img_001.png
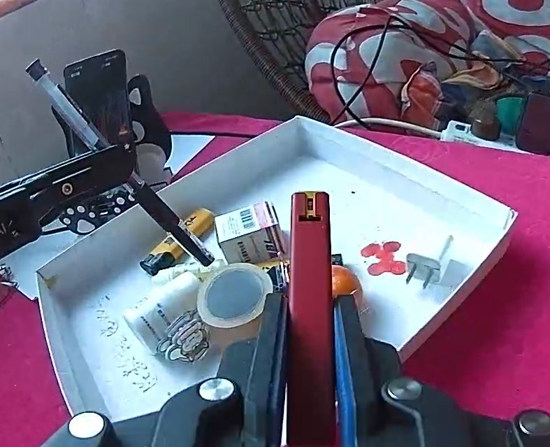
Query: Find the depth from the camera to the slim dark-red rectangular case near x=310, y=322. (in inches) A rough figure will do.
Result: 4 inches
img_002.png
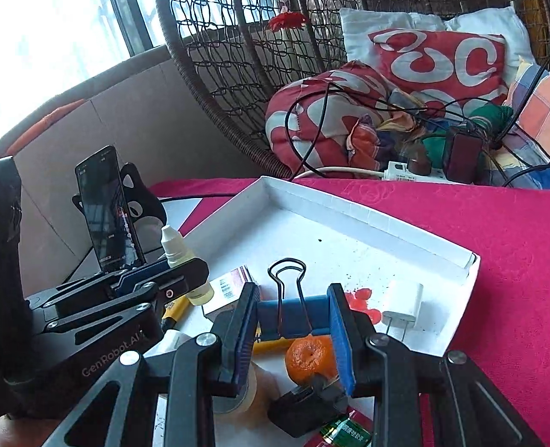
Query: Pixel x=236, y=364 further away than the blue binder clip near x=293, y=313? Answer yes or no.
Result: no
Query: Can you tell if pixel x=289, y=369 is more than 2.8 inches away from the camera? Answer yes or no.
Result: yes
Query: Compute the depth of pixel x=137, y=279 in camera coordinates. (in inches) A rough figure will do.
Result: 6 inches
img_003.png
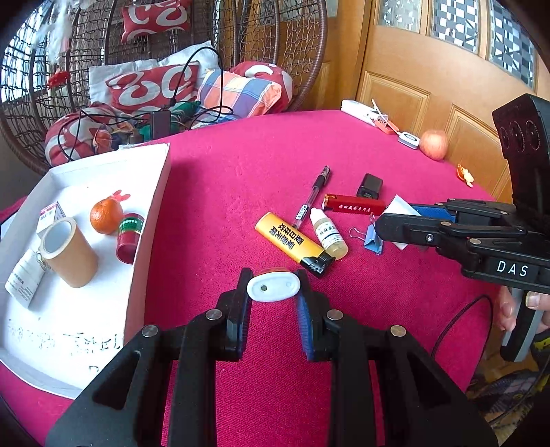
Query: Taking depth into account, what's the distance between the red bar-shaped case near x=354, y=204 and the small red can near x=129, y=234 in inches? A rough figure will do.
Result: 9 inches
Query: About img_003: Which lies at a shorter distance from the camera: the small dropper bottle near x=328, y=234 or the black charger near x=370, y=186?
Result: the small dropper bottle
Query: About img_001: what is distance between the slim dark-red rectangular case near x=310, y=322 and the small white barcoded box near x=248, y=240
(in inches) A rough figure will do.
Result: 9 inches
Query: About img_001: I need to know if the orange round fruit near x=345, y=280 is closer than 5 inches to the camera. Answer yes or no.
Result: no
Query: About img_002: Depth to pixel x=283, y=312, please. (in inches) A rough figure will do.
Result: 4 inches
